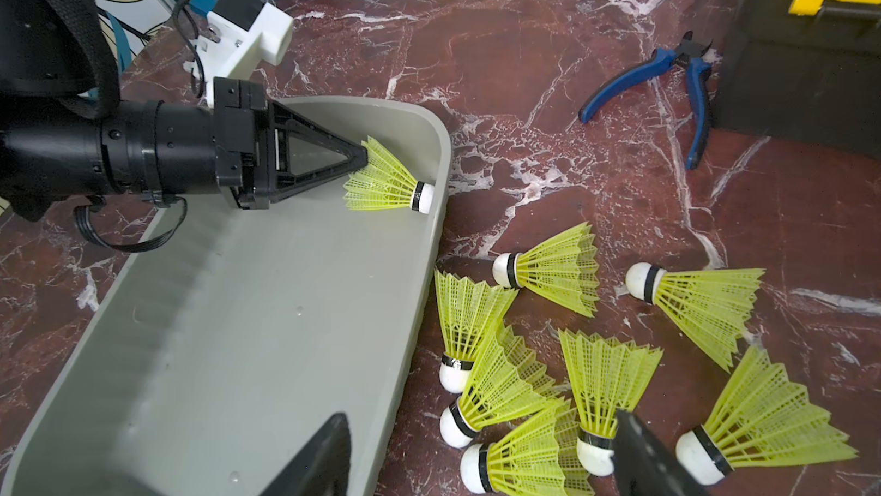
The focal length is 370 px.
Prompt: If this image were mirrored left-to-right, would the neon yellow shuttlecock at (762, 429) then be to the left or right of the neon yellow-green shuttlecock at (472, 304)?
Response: left

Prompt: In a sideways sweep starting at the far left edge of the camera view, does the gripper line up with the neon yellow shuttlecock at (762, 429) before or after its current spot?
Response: after

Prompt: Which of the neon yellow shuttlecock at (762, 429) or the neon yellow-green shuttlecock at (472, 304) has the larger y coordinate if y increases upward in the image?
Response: the neon yellow-green shuttlecock

